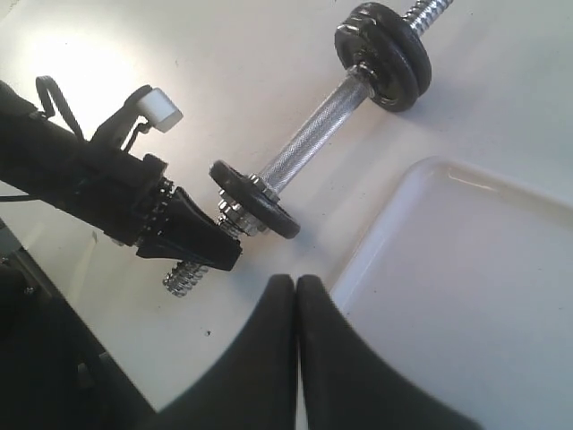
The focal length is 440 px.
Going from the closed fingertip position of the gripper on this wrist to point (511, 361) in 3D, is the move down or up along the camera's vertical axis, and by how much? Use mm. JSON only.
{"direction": "down", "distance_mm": 75}

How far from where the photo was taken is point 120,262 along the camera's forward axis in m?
0.469

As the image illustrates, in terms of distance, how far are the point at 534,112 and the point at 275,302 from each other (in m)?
0.343

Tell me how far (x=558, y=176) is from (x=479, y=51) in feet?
0.473

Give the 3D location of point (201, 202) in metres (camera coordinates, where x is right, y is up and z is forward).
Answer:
(-0.088, -0.009, 0.462)

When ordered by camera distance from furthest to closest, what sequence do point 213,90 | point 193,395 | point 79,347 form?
point 213,90 > point 79,347 > point 193,395

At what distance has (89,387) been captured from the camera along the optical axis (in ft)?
1.400

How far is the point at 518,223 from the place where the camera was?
0.326 meters

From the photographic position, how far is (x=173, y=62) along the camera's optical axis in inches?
23.65

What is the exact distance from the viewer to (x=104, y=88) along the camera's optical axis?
0.640m

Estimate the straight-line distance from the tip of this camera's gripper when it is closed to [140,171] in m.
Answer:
0.223

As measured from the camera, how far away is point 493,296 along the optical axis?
310 millimetres

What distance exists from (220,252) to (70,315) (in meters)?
0.228

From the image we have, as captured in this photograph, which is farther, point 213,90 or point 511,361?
point 213,90

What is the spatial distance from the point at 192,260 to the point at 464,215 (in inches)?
8.41

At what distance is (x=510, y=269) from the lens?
0.315 metres

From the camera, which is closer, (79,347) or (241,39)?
(79,347)

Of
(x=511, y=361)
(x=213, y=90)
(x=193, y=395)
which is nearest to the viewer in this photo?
(x=193, y=395)

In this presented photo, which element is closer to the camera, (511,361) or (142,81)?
(511,361)

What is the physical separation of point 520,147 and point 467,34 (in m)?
0.136

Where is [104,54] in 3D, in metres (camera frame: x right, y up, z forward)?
(-0.278, 0.215, 0.683)

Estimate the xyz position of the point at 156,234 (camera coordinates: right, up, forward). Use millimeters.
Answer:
(-94, -29, 322)

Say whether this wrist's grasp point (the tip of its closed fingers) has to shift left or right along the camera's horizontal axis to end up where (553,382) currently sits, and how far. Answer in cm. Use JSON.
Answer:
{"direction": "right", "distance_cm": 16.4}

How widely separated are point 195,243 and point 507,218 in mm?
234

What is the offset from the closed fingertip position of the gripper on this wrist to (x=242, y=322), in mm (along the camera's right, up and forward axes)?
(-39, -76, 261)

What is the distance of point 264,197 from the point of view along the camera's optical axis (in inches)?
12.40

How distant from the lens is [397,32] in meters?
0.310
